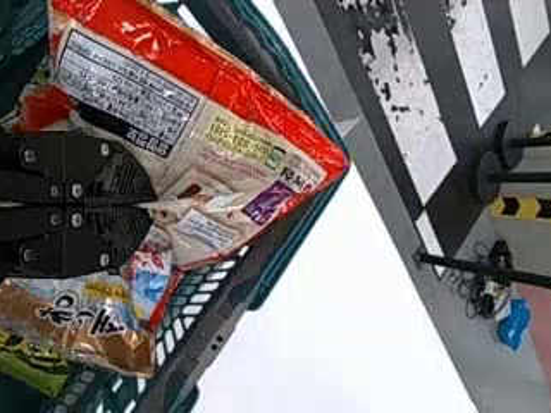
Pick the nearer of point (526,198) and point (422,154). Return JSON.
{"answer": "point (422,154)"}
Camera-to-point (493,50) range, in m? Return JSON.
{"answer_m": 2.29}
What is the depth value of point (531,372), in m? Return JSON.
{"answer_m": 3.08}
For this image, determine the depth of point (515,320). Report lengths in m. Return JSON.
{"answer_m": 2.61}
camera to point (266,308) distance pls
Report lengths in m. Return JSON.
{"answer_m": 0.43}
